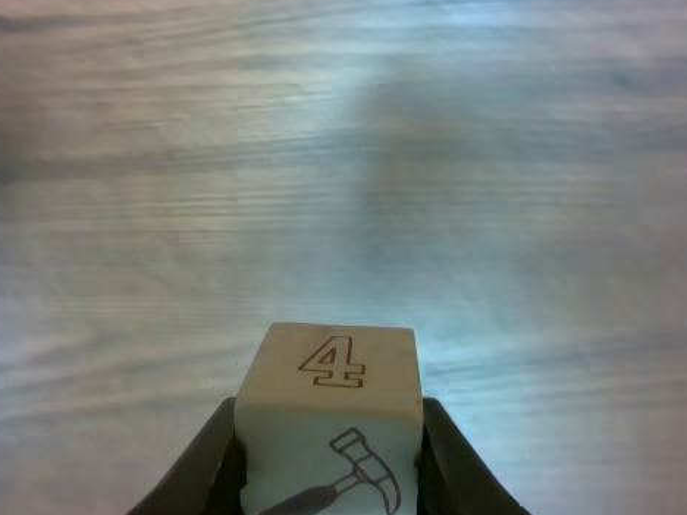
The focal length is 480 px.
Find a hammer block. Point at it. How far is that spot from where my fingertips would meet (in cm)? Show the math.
Where the fingertips would meet: at (326, 426), depth: about 9.5 cm
Hammer block: at (329, 398), depth: about 8.3 cm
Forward = object depth - fingertip depth = 8.3 - 9.5 = -1.2 cm
Right of the fingertips: about 0.1 cm
Down from the fingertips: about -0.9 cm
Straight-line distance = sqrt(forward^2 + right^2 + down^2) = sqrt((-1.2)^2 + 0.1^2 + (-0.9)^2) = 1.5 cm
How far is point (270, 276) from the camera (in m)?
0.221
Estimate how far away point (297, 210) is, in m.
0.210
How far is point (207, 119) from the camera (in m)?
0.204
